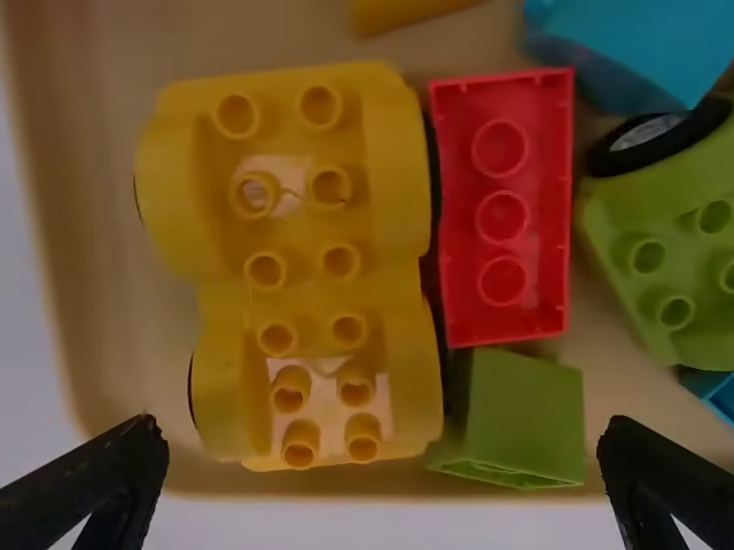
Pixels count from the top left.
For the red block @ [469, 245] versus the green block @ [525, 414] in the camera frame, the vertical direction is up.
Sideways direction for the red block @ [469, 245] to reach alignment with the gripper, in image terms: left.
The green block @ [525, 414] is, relative to the gripper in this image, on the right.
